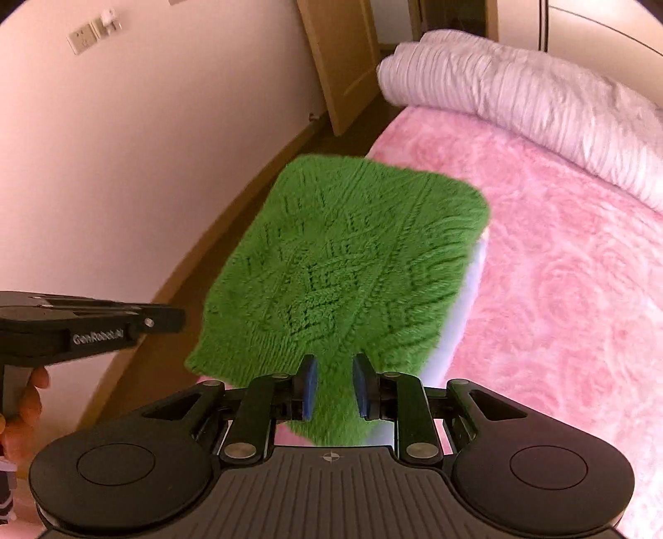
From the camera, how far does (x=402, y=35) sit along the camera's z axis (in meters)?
2.267

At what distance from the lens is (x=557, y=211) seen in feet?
1.315

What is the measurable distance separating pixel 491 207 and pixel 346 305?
335mm

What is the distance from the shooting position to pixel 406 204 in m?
0.272

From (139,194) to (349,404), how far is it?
1059 millimetres

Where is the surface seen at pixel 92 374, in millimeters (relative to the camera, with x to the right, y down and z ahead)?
(-913, 330, 897)

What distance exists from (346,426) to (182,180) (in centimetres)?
114.0

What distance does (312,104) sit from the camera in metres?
1.501

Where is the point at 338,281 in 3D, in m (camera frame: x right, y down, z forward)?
(0.006, -0.005, 0.239)

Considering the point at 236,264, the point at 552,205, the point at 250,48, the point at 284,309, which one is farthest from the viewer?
the point at 250,48

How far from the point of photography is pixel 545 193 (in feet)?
1.391

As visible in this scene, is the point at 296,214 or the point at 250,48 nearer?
the point at 296,214

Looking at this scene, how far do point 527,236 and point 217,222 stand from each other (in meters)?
1.189

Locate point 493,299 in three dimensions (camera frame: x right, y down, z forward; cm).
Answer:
(20.2, 1.4, 34.8)

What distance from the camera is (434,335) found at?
215 mm

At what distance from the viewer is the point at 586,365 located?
0.276 m

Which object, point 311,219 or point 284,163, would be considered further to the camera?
point 284,163

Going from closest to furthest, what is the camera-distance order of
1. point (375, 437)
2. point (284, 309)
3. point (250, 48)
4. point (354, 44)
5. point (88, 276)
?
point (375, 437) < point (284, 309) < point (88, 276) < point (250, 48) < point (354, 44)

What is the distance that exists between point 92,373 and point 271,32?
1.638m

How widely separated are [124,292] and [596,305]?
130.4 centimetres

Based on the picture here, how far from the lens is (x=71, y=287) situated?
0.764 meters

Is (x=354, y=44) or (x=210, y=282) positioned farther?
(x=354, y=44)

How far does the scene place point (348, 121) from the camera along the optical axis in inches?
60.66
